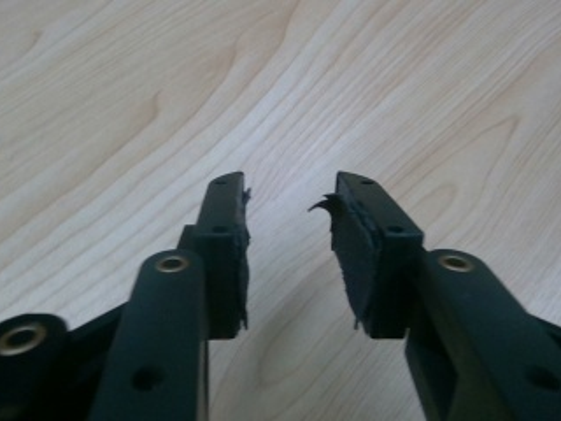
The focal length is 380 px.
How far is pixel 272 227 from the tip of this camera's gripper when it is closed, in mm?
41

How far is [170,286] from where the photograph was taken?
2.68 inches

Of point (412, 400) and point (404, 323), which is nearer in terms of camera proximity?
point (404, 323)

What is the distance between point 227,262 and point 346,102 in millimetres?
128

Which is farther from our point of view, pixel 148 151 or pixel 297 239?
pixel 148 151

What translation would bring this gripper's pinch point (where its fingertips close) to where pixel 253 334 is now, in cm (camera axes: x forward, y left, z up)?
(2.0, 1.4, -4.1)

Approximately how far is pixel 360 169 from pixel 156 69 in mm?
121

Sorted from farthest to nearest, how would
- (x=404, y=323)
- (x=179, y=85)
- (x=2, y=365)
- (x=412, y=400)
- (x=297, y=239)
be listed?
(x=179, y=85)
(x=297, y=239)
(x=412, y=400)
(x=404, y=323)
(x=2, y=365)

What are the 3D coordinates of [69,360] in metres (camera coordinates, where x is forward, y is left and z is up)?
(0.059, 0.034, -0.024)

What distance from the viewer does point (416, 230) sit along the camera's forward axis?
0.08m

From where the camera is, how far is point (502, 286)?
6.9 centimetres

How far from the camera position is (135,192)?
16.3 centimetres

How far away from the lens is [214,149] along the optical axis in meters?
0.17

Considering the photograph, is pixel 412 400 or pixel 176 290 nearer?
pixel 176 290

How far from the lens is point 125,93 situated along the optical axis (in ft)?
0.63

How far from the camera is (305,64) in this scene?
197 millimetres

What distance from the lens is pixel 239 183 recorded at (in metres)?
0.10

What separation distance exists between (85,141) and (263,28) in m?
0.11

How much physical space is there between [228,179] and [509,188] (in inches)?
4.63

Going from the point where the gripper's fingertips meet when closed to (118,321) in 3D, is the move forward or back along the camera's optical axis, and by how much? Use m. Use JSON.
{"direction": "back", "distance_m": 0.045}

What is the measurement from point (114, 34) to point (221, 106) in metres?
0.09

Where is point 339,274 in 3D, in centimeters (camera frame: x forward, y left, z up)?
(14.1, -2.1, -2.4)

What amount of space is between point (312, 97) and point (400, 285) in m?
0.13

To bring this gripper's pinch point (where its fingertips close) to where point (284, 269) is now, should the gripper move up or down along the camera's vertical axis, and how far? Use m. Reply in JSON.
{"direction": "down", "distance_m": 0.020}

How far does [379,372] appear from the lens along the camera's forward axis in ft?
0.41

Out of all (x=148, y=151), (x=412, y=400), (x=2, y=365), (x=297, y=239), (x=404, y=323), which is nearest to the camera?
(x=2, y=365)

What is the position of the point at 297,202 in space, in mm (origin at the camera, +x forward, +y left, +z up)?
(157, -7, 3)
